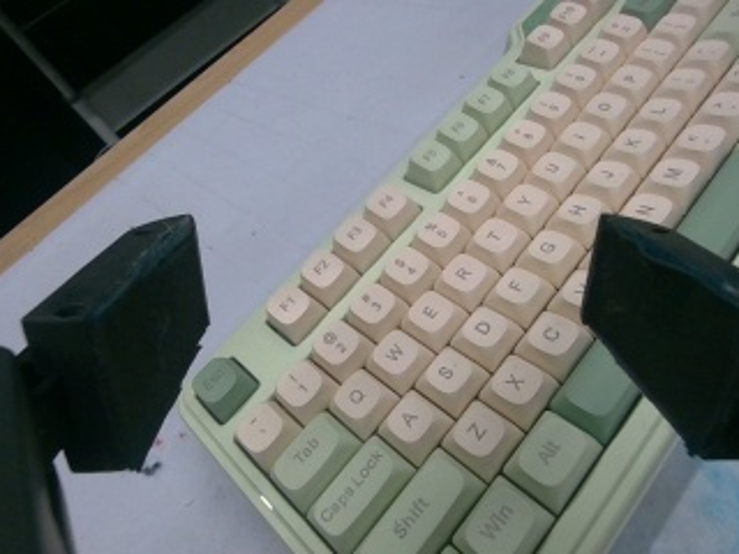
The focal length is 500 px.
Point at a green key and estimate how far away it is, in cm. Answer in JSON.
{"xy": [324, 446], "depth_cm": 15.7}
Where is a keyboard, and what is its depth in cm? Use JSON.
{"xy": [414, 409], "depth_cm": 15.5}
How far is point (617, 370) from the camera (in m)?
0.143
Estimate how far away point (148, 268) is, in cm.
8.0
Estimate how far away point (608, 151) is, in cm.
19.0
